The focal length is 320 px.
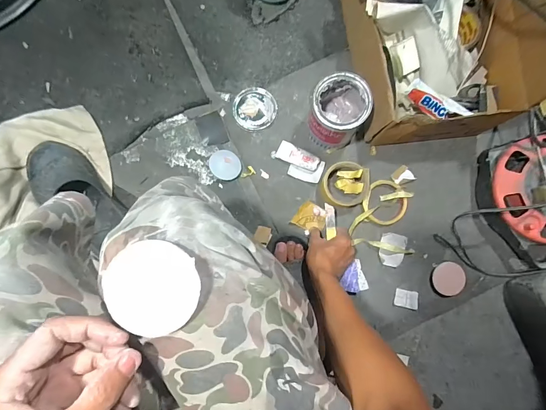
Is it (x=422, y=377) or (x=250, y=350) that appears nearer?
(x=250, y=350)

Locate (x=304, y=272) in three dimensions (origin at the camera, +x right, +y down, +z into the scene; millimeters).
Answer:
(59, 126, 595)

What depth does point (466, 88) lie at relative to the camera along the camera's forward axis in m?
0.63

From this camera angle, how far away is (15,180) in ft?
2.02

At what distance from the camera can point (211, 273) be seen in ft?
0.80

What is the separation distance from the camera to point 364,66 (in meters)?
0.61

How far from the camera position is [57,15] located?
706 mm

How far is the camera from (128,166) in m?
0.68

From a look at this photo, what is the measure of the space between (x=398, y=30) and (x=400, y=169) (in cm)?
25.9

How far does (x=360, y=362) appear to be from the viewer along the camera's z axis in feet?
1.26

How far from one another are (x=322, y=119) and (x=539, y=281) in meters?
0.50

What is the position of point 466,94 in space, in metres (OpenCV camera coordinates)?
(0.380, -0.216, 0.634)

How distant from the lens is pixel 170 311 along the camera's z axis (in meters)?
0.23

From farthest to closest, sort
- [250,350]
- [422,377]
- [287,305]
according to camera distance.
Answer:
[422,377] → [287,305] → [250,350]

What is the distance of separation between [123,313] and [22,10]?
0.84 meters

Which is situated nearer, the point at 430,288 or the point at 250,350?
the point at 250,350

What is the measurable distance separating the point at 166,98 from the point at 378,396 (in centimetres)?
64.4

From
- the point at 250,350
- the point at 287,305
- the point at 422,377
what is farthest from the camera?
the point at 422,377

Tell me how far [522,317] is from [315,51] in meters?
0.70

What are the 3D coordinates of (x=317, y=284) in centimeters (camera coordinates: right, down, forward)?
(7.2, 12.9, 52.1)

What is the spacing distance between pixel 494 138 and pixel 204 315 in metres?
0.73

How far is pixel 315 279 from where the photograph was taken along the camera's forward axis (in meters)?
0.53
